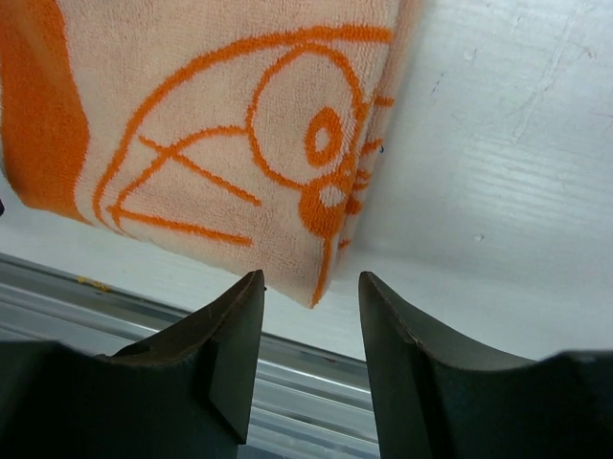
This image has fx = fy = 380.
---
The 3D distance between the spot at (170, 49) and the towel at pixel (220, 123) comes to 3.5 centimeters.
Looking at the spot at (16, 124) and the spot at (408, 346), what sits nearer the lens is the spot at (408, 346).
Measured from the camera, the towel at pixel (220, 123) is 16.0 centimeters away.
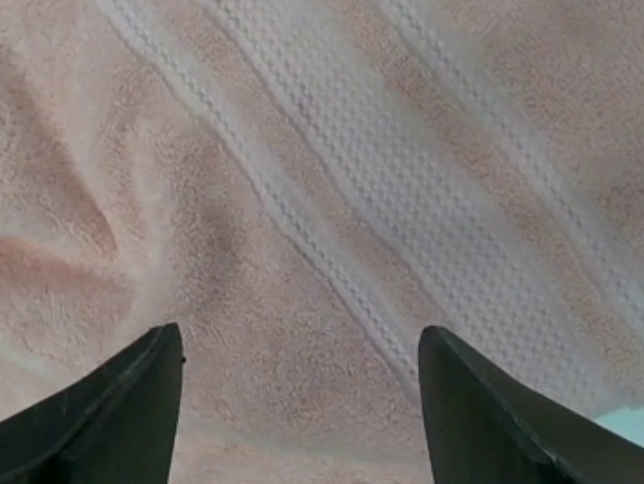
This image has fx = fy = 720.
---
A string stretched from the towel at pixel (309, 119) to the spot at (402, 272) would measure 5.3 centimeters.
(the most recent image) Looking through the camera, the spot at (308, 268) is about 22.3 centimeters away.
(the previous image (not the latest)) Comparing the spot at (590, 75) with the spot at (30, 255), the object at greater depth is the spot at (30, 255).
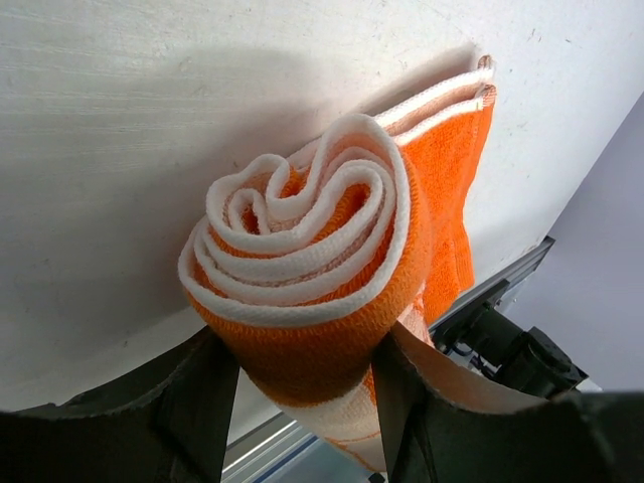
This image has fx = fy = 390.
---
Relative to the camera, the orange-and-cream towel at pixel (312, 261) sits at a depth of 9.8 centimeters.
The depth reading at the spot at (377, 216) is 10.6 centimeters.
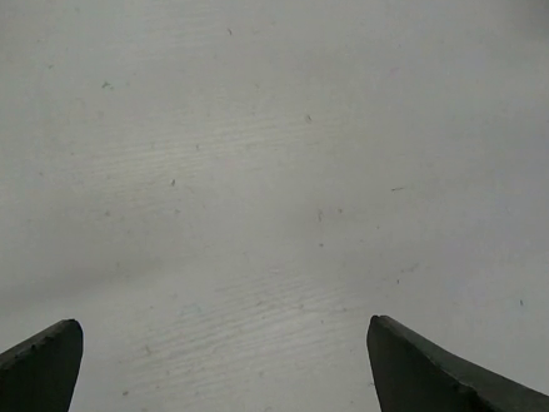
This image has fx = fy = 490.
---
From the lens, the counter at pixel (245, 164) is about 31.9 centimeters away.
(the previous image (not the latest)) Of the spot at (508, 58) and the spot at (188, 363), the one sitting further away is the spot at (508, 58).
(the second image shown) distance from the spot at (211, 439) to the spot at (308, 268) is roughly 7.7 centimeters
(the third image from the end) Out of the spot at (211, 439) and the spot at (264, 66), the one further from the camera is the spot at (211, 439).
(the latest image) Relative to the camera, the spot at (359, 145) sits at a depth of 34.6 centimeters.
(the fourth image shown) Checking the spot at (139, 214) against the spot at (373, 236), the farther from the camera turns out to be the spot at (373, 236).
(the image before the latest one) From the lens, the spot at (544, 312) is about 76.0 centimeters away.
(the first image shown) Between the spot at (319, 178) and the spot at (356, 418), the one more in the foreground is the spot at (319, 178).
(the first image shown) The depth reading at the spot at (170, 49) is 15.3 centimeters.
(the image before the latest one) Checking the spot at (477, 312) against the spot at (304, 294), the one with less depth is the spot at (304, 294).
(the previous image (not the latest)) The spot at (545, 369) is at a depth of 44.8 centimeters.
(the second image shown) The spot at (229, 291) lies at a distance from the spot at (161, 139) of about 5.3 centimeters.
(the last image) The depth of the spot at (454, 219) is 36.8 centimeters.
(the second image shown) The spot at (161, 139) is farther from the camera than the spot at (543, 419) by 12.7 centimeters.
